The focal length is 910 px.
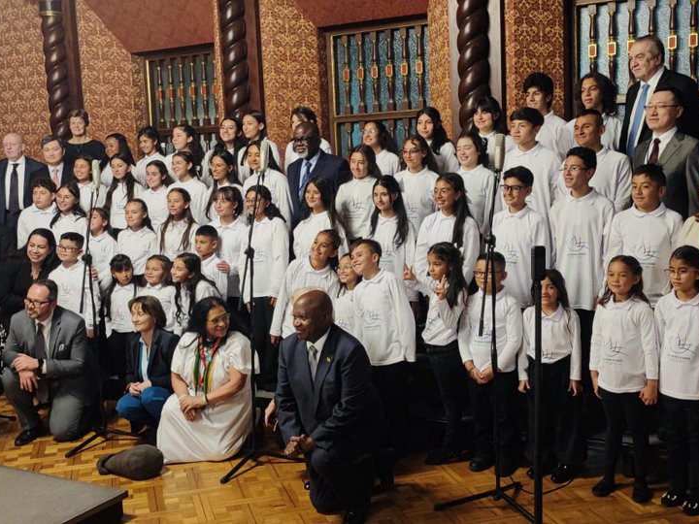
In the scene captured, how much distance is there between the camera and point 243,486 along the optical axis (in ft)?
15.2

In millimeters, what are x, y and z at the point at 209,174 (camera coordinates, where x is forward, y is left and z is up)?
(7040, 1084, 679)

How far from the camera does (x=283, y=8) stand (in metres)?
8.10

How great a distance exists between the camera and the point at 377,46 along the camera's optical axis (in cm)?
798

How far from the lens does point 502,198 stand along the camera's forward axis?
5201 millimetres

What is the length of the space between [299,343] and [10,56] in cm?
686

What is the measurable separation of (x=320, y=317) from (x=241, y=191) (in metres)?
2.22

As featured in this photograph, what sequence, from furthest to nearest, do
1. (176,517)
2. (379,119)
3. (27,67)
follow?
1. (27,67)
2. (379,119)
3. (176,517)

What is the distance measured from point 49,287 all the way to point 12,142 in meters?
2.14

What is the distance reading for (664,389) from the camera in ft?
13.4

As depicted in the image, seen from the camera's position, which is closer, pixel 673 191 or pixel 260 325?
pixel 673 191

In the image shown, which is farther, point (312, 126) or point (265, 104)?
point (265, 104)

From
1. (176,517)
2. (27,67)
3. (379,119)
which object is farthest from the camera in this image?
(27,67)

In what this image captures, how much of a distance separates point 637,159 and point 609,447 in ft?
5.14

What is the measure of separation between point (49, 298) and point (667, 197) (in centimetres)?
370

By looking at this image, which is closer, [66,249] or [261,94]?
[66,249]

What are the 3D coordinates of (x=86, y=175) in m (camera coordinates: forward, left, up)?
(7.03, 2.03, 0.67)

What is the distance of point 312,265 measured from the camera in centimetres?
518

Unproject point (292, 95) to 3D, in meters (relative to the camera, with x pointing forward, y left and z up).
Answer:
(8.18, 0.51, 1.50)

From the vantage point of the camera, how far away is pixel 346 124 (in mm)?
8290

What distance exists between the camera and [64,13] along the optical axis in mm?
9186

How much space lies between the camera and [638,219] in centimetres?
440

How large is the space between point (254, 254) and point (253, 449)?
54.1 inches
